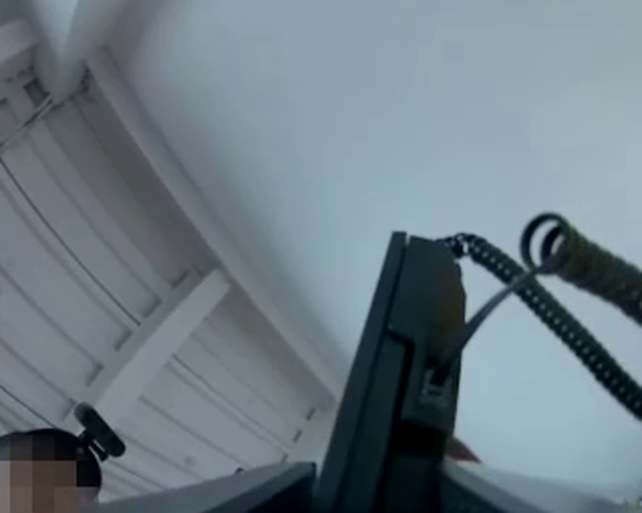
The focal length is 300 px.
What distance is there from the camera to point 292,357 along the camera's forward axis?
82.19 inches

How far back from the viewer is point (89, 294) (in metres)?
1.402

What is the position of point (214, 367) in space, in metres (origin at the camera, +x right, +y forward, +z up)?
(-0.715, 1.875, -0.695)

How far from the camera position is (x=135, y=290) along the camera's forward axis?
1.578 metres

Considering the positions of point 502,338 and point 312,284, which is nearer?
point 502,338

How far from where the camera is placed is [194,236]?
1549 millimetres

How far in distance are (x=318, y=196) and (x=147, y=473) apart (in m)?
1.835

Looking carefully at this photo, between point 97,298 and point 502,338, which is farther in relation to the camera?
point 97,298

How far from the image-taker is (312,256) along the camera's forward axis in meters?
1.342

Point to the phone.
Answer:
(379, 481)

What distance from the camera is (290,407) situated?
228.3 cm

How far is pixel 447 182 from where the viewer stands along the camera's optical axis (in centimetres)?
79.8

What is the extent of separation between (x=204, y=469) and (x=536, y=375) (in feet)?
6.839

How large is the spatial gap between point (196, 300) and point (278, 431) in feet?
4.375

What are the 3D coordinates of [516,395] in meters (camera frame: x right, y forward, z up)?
(0.928, 1.155, -0.638)

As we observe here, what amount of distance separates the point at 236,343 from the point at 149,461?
93.2 centimetres

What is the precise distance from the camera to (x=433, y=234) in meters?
0.934

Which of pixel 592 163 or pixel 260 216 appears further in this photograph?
pixel 260 216
